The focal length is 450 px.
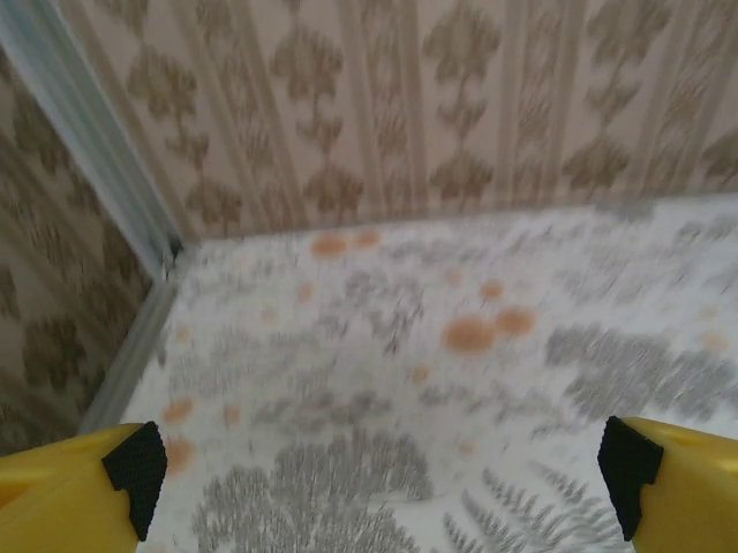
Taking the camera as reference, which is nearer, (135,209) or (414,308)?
(414,308)

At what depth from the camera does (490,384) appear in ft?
1.087

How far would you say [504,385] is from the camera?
0.329 meters

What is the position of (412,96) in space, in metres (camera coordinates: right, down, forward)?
(0.038, -0.174, 0.431)

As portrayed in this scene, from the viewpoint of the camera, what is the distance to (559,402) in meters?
0.314

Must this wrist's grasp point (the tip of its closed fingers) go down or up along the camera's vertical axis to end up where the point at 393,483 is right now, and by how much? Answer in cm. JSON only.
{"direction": "down", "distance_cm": 9.9}

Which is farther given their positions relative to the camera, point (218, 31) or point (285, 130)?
point (285, 130)

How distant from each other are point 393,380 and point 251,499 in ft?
0.418

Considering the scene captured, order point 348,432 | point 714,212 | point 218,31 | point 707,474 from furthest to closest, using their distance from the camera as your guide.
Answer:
point 714,212, point 218,31, point 348,432, point 707,474

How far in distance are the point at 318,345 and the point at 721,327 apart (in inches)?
12.38

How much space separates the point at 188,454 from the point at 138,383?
91 mm

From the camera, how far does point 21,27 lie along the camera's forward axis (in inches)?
14.43

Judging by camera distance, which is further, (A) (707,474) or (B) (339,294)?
(B) (339,294)

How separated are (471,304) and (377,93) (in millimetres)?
220

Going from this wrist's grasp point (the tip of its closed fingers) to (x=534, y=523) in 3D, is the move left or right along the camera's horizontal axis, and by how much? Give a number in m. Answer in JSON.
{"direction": "right", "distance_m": 0.093}

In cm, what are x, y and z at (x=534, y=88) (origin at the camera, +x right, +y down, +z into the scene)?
(15.3, -17.9, 42.3)

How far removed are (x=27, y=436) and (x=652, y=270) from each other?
21.31 inches

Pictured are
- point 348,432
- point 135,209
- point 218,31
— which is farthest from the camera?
point 135,209

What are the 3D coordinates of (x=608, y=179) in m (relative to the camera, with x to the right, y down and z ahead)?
(0.257, -0.107, 0.487)

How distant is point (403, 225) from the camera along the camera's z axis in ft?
1.580

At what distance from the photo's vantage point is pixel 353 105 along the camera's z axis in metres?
0.438

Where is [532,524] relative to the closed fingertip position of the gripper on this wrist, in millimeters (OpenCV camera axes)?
(92, 111, 167)

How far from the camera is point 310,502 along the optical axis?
287 mm

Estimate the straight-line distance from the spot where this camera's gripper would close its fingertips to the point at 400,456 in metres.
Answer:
0.225

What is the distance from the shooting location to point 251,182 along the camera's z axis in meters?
0.502

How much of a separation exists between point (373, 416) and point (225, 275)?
0.227 meters

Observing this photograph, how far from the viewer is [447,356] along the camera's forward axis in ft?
1.159
